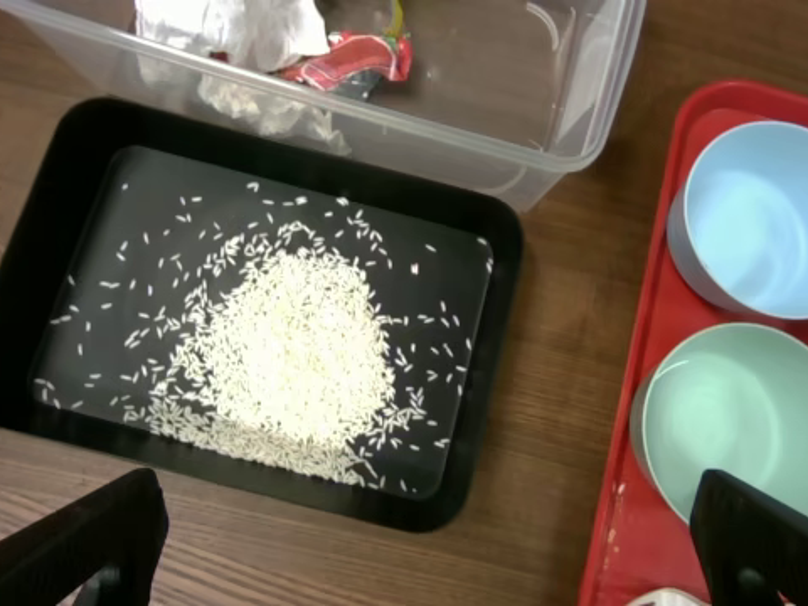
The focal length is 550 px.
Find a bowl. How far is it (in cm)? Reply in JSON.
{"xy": [775, 229], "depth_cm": 36.1}
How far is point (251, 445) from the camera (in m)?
0.317
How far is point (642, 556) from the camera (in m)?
0.321
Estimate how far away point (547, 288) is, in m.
0.350
